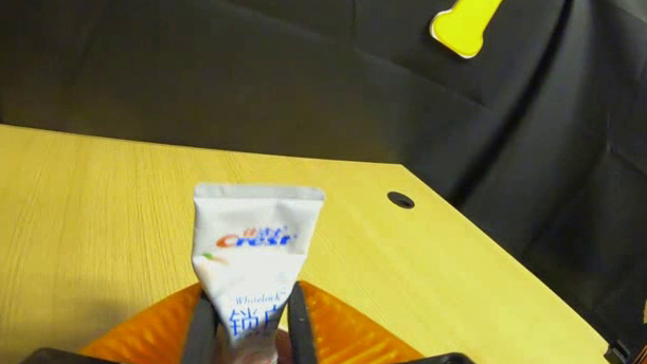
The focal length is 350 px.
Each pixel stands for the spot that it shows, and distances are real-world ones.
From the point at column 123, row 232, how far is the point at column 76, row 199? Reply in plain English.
Roughly 6.9 cm.
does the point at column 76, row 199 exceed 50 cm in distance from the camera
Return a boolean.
False
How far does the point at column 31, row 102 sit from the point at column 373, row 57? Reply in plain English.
About 46.7 cm.
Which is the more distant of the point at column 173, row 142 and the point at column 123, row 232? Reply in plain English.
The point at column 173, row 142, it's more distant.
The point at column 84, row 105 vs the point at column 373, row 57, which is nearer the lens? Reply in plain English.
That's the point at column 84, row 105.
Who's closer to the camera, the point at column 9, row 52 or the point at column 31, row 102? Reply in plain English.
That's the point at column 9, row 52.
